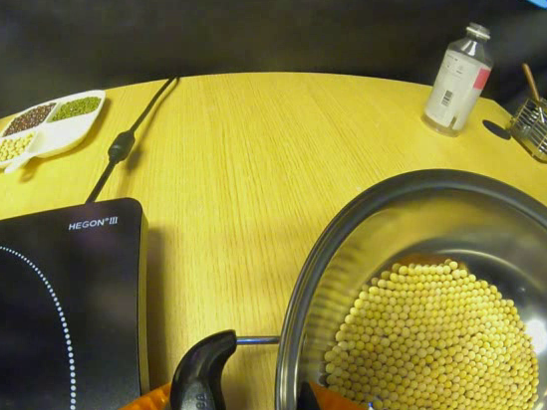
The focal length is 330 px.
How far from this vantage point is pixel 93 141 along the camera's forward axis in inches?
12.25

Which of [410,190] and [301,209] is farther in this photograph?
[301,209]

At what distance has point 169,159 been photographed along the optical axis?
0.950 ft

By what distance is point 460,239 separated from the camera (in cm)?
19.3

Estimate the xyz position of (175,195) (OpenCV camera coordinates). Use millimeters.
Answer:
(-80, -11, 256)

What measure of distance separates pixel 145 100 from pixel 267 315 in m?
0.346

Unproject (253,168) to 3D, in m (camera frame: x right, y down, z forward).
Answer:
(-0.017, -0.038, 0.287)

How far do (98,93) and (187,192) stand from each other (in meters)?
0.263

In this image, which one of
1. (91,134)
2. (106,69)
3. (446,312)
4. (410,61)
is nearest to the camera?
(446,312)

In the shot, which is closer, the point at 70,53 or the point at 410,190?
the point at 410,190

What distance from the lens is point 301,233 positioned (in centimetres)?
23.8

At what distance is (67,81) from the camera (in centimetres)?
38.3

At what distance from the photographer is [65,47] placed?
1.112 feet

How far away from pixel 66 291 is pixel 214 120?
0.859 ft

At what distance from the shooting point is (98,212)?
0.177 meters

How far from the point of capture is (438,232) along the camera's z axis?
0.189m

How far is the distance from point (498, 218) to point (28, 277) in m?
0.299

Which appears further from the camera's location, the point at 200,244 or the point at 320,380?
the point at 200,244

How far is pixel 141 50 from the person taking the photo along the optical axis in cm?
38.5

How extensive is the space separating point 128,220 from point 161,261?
0.168 feet

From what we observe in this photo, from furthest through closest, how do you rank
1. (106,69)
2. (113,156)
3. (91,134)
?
(106,69) > (91,134) > (113,156)

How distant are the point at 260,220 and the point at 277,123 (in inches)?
6.06

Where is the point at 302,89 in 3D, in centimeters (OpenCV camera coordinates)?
(4.2, -18.4, 41.4)
